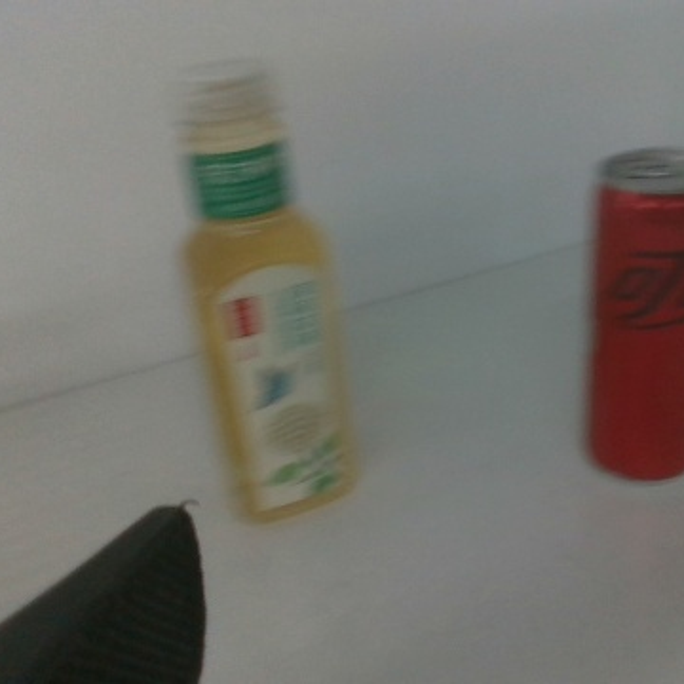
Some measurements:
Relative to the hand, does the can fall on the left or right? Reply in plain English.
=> From what I can see, right.
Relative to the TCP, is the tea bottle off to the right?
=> Nope.
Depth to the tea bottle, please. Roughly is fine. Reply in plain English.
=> It's 37 centimeters away.
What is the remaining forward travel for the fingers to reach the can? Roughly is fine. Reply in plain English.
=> About 24 centimeters, forward only.
